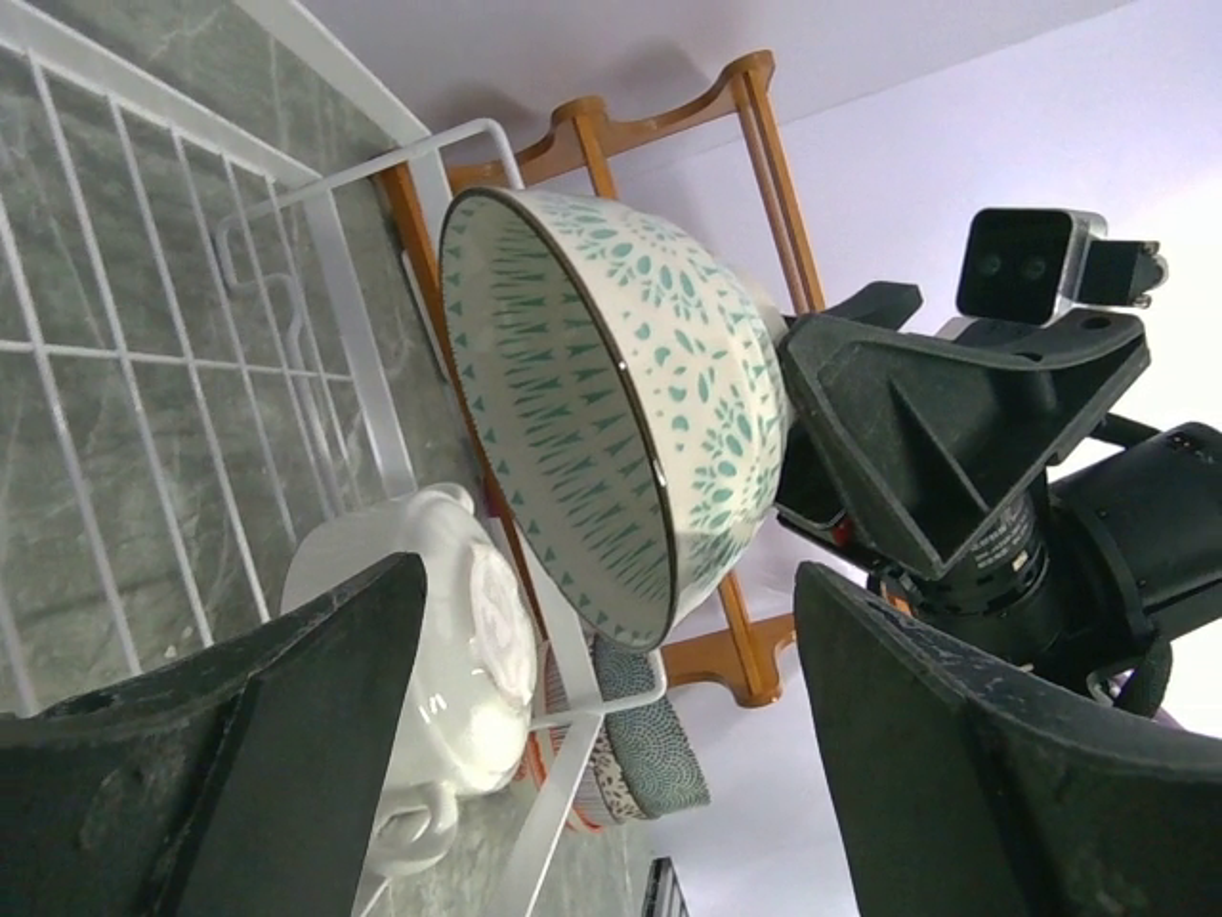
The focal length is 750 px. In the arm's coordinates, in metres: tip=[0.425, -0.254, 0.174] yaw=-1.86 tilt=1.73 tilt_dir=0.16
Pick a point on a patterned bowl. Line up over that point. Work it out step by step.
Patterned bowl: pixel (617, 358)
Where the gripper would land: (615, 557)
Offset right in the picture ~ -0.039 m
Offset up in the picture ~ 0.000 m
Picture right, in the arm's axes = (cos(yaw), sin(yaw)) = (cos(-1.86), sin(-1.86)) = (-0.285, -0.958)
Picture up, in the arm's axes = (-sin(yaw), cos(yaw)) = (0.958, -0.285)
Move = offset right * picture right + offset up * picture up = -0.039 * (-0.285, -0.958) + 0.000 * (0.958, -0.285) = (0.011, 0.037) m
New position = tip + move = (0.425, -0.254) + (0.011, 0.037) = (0.436, -0.217) m
Distance to move = sqrt(0.011**2 + 0.037**2) = 0.039 m
Lined up already (within 0.02 m)? 0.039 >= 0.02, so no
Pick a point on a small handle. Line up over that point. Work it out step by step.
Small handle: pixel (417, 816)
Where the gripper would land: (615, 557)
Offset right in the picture ~ 0.080 m, after correcting for the viewing angle (in raw pixels, the point is left of the landing spot)
Offset up in the picture ~ 0.032 m, after correcting for the viewing angle (in raw pixels, the point is below the landing spot)
Picture right, in the arm's axes = (cos(yaw), sin(yaw)) = (cos(-1.86), sin(-1.86)) = (-0.285, -0.958)
Picture up, in the arm's axes = (-sin(yaw), cos(yaw)) = (0.958, -0.285)
Move = offset right * picture right + offset up * picture up = 0.080 * (-0.285, -0.958) + 0.032 * (0.958, -0.285) = (0.008, -0.086) m
New position = tip + move = (0.425, -0.254) + (0.008, -0.086) = (0.433, -0.340) m
Distance to move = sqrt(0.008**2 + (-0.086)**2) = 0.086 m
Lined up already (within 0.02 m)? 0.086 >= 0.02, so no
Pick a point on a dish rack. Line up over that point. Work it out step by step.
Dish rack: pixel (52, 48)
Where the gripper would land: (615, 557)
Offset right in the picture ~ -0.150 m
Offset up in the picture ~ 0.096 m
Picture right, in the arm's axes = (cos(yaw), sin(yaw)) = (cos(-1.86), sin(-1.86)) = (-0.285, -0.958)
Picture up, in the arm's axes = (-sin(yaw), cos(yaw)) = (0.958, -0.285)
Move = offset right * picture right + offset up * picture up = -0.150 * (-0.285, -0.958) + 0.096 * (0.958, -0.285) = (0.135, 0.116) m
New position = tip + move = (0.425, -0.254) + (0.135, 0.116) = (0.560, -0.138) m
Distance to move = sqrt(0.135**2 + 0.116**2) = 0.178 m
Lined up already (within 0.02 m)? 0.178 >= 0.02, so no
